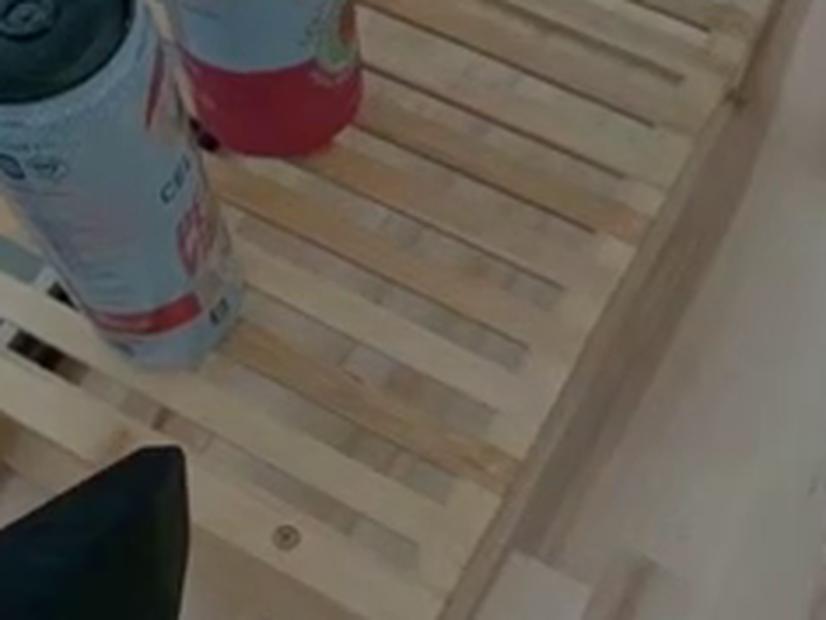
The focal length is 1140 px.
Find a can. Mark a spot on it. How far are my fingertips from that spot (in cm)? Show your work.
Where the fingertips would meet: at (528, 514), depth ~ 11.0 cm
Can: at (33, 36), depth ~ 27.5 cm
Forward = object depth - fingertip depth = 27.5 - 11.0 = 16.5 cm
Right of the fingertips ~ -10.5 cm
Down from the fingertips ~ -8.7 cm
Straight-line distance = sqrt(forward**2 + right**2 + down**2) = sqrt(16.5**2 + (-10.5)**2 + (-8.7)**2) = 21.4 cm
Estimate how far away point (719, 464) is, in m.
0.556
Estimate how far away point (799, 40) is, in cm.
67.1
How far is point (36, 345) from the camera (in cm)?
45.3
